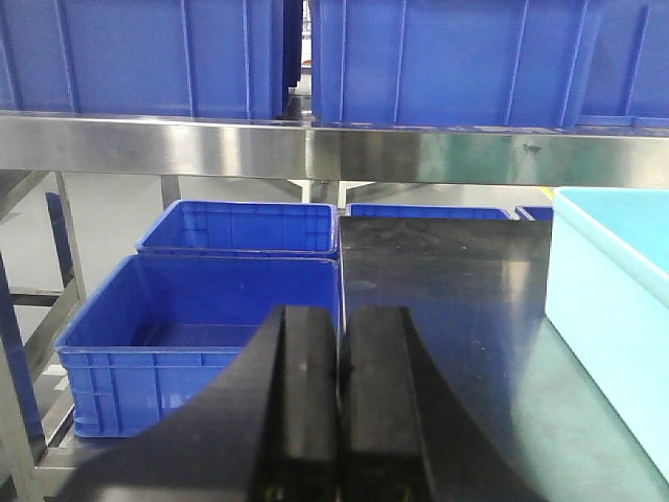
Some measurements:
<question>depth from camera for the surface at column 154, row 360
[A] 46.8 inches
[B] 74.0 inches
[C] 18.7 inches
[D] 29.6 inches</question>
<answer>[D] 29.6 inches</answer>
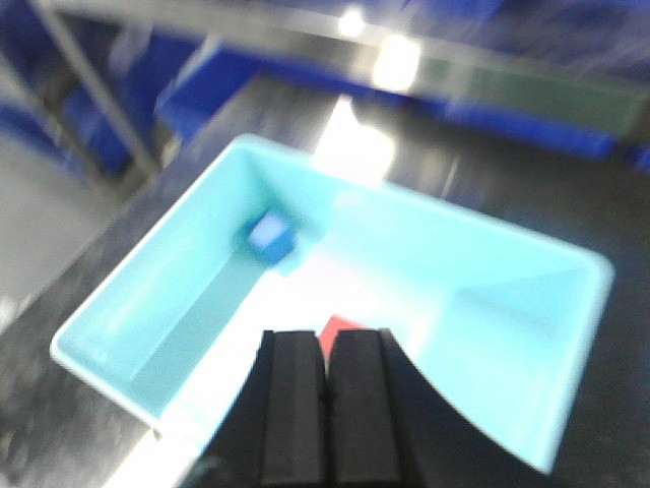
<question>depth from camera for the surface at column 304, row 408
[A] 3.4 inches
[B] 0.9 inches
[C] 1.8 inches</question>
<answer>[A] 3.4 inches</answer>
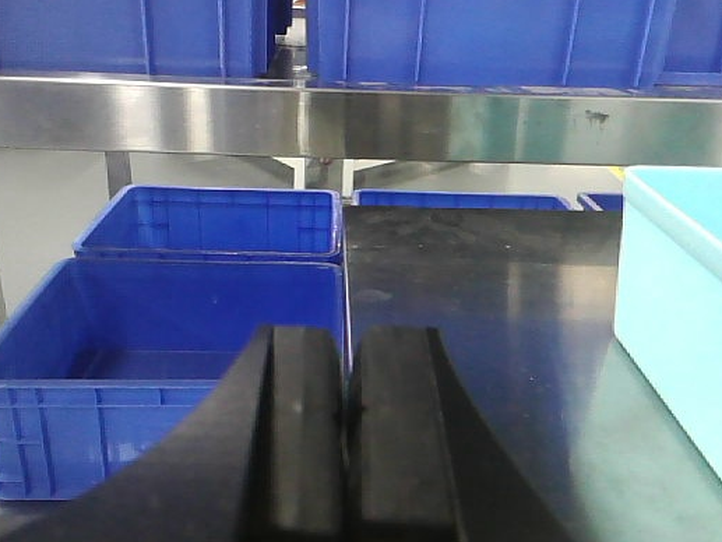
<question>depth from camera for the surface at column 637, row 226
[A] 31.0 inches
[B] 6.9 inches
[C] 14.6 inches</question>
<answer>[C] 14.6 inches</answer>
